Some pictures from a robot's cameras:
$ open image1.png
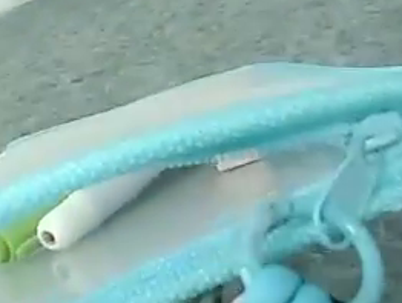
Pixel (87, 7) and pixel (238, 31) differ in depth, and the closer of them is pixel (238, 31).
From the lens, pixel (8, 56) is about 41.7 cm away.
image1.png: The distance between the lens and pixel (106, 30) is 40.4 cm.
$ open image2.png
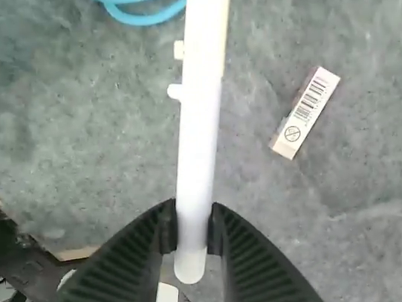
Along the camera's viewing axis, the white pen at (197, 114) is 10.8 cm out.
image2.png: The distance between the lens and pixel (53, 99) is 21.8 cm.
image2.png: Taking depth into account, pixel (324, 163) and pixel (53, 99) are 18.4 cm apart.
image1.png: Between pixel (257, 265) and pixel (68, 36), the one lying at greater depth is pixel (68, 36).
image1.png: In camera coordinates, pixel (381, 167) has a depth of 11.5 cm.
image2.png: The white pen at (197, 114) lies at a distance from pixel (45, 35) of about 14.7 cm.
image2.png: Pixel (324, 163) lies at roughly 23.1 cm from the camera.
